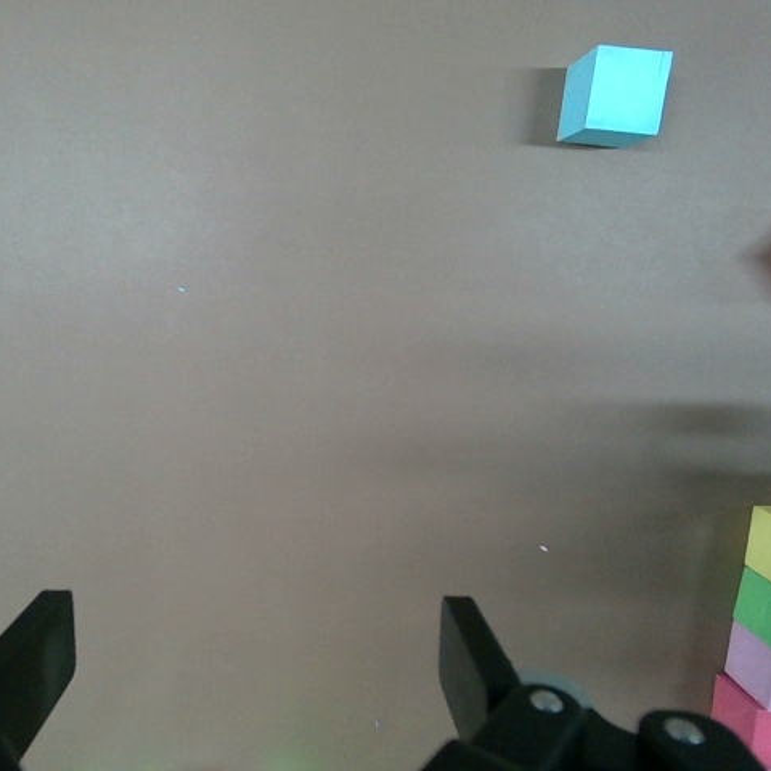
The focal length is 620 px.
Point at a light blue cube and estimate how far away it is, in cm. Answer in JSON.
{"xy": [615, 89], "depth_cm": 48.5}
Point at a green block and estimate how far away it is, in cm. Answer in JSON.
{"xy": [768, 611], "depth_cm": 59.4}
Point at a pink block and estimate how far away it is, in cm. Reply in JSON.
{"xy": [768, 675], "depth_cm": 59.0}
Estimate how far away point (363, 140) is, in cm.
55.0
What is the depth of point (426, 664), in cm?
65.0
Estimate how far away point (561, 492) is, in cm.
61.4
